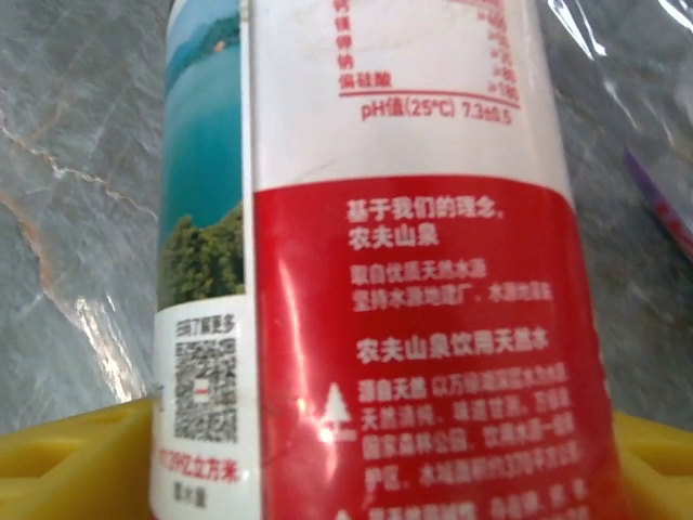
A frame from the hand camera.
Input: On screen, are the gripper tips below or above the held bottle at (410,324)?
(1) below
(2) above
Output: (1)
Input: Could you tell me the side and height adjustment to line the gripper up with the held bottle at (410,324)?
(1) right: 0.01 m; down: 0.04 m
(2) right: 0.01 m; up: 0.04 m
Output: (2)
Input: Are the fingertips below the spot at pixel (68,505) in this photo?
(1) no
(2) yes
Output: (1)
